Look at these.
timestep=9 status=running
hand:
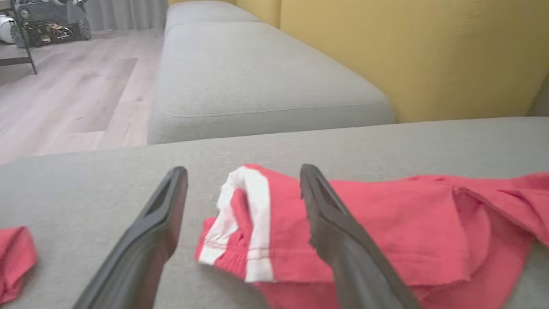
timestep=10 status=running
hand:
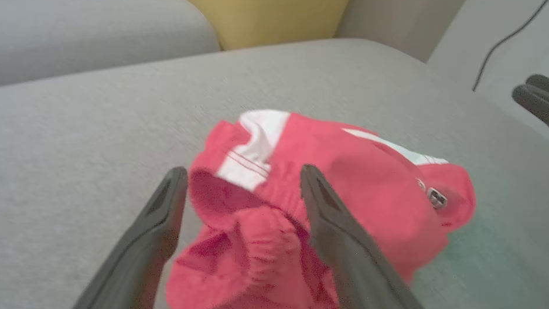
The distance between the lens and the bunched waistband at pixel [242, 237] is 12.5 centimeters.
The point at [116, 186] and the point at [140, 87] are 14.7 centimeters apart.
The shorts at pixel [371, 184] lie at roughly 17.6 centimeters from the camera.
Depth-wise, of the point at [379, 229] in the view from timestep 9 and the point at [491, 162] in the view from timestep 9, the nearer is the point at [379, 229] in the view from timestep 9.
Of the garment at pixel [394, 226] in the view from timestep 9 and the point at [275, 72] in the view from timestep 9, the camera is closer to the garment at pixel [394, 226] in the view from timestep 9.
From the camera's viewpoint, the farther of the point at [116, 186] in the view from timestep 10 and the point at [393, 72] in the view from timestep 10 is the point at [393, 72] in the view from timestep 10.
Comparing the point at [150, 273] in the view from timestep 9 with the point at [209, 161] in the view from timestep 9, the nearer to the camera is the point at [150, 273] in the view from timestep 9.
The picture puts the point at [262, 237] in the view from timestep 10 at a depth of 12.2 centimeters.
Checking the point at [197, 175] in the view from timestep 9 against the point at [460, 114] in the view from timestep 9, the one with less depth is the point at [197, 175] in the view from timestep 9.
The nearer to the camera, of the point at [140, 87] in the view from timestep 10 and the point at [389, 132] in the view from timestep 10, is the point at [140, 87] in the view from timestep 10.
